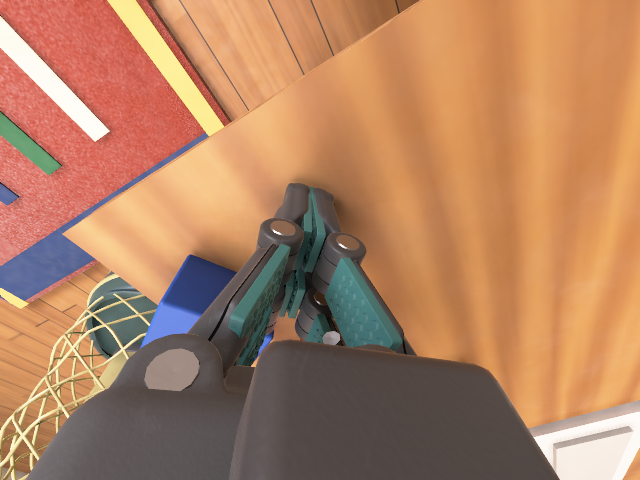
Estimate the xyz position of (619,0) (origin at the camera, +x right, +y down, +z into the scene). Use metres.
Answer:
(0.118, -0.094, 0.102)

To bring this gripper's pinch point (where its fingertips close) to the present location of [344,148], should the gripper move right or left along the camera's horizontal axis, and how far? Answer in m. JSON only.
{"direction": "right", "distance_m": 0.023}

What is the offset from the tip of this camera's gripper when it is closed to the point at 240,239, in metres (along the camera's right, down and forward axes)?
(-0.036, -0.001, 0.016)

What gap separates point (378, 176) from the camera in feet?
0.444

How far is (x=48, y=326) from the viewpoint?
4.215 feet

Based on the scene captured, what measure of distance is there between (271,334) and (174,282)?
5.8cm

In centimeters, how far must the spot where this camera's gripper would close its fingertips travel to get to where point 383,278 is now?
7.2

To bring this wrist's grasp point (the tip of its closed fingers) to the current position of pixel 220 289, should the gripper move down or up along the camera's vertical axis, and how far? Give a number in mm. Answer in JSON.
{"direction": "down", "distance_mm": 27}

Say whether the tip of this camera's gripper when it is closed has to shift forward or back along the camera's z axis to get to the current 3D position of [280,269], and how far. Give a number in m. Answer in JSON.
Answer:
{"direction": "back", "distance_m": 0.055}

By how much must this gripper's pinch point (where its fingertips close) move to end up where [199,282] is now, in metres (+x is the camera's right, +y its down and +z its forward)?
(-0.055, 0.023, 0.006)

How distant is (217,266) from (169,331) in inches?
1.67

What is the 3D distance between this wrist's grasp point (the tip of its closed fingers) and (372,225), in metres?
0.046

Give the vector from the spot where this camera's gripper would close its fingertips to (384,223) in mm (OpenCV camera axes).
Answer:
(49, -10, 16)

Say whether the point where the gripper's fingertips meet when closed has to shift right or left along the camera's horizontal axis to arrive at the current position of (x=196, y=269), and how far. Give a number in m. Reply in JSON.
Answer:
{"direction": "left", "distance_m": 0.060}

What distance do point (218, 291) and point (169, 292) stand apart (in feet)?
0.080

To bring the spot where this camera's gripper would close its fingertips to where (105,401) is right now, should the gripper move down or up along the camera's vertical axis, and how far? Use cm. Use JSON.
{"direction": "down", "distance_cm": 2.2}

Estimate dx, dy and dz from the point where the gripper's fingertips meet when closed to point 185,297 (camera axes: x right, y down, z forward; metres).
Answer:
(-0.057, 0.028, -0.005)

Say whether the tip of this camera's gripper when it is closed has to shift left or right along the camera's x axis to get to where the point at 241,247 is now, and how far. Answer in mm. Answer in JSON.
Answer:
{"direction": "left", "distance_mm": 36}

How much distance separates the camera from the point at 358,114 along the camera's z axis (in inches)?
4.66

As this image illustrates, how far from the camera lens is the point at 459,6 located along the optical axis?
3.92 inches
